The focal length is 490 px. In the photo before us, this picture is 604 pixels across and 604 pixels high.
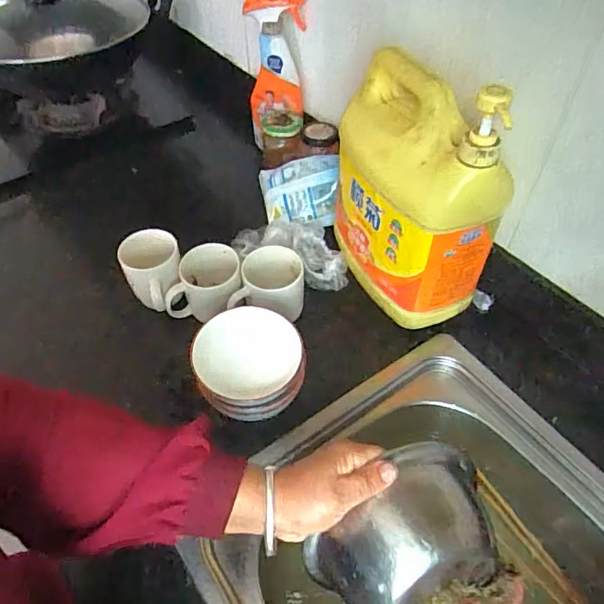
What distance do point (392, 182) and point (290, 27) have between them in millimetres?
368

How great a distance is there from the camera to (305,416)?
1.804 feet

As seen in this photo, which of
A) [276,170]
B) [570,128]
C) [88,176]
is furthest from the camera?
[88,176]

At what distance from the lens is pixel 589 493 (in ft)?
1.669

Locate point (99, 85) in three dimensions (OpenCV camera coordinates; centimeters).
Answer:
(-40.1, -43.0, 95.2)

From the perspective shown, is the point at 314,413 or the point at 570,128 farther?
the point at 314,413

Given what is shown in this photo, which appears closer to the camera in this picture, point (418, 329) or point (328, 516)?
point (328, 516)

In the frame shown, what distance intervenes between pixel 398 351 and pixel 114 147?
651 millimetres

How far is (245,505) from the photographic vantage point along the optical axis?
366 millimetres

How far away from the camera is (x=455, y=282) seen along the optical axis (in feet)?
1.819

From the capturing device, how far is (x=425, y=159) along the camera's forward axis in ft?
1.568

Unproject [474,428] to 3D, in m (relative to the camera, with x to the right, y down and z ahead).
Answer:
(0.200, 0.147, 0.573)

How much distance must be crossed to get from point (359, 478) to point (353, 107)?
1.357 feet

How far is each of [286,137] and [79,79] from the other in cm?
47.1

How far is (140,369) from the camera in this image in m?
0.611

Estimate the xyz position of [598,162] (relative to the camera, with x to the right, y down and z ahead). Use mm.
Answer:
(287, -135, 474)

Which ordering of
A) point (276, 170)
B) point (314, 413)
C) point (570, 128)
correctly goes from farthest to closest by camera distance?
point (276, 170), point (314, 413), point (570, 128)

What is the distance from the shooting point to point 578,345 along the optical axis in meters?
0.569

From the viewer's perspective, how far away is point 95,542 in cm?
34.6

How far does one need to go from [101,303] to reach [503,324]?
53.4 centimetres

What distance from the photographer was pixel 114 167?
86.9 cm

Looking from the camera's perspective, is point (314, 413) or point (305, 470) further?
point (314, 413)

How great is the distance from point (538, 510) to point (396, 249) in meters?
0.344
